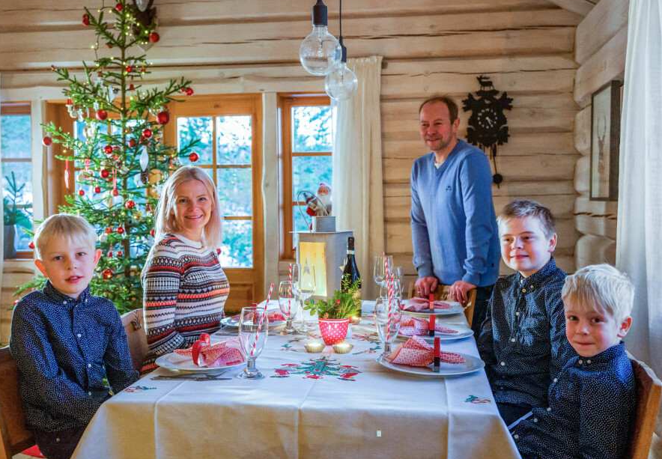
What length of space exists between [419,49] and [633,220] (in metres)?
2.20

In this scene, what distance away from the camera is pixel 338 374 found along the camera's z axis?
1.60m

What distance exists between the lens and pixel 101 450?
1.35 meters

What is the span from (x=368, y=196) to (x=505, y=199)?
41.5 inches

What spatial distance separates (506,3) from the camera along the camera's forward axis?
426cm

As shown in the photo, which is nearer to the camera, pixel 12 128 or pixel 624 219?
pixel 624 219

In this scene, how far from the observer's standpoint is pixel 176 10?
15.1ft

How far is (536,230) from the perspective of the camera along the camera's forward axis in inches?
79.5

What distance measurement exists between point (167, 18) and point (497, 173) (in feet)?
9.59

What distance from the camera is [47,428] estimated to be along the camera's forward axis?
1.66 m

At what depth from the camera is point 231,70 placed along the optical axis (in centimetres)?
462

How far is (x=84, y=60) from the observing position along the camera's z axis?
15.4 ft

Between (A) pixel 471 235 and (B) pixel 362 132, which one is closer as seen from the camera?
(A) pixel 471 235

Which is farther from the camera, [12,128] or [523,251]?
[12,128]

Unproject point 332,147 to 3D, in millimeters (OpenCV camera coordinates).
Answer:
(9, -649, 4495)

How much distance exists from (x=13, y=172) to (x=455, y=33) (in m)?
4.02

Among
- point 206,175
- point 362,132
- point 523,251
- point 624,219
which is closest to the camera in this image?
point 523,251

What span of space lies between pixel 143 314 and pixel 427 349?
1155 millimetres

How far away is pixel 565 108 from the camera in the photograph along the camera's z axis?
168 inches

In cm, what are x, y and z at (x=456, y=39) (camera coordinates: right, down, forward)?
(96, -146, 435)

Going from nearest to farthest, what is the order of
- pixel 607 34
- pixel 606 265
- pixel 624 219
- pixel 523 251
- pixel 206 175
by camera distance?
pixel 606 265
pixel 523 251
pixel 206 175
pixel 624 219
pixel 607 34

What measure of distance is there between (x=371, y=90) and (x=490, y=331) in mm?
2701

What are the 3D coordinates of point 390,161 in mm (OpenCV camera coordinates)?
(472, -540, 4487)
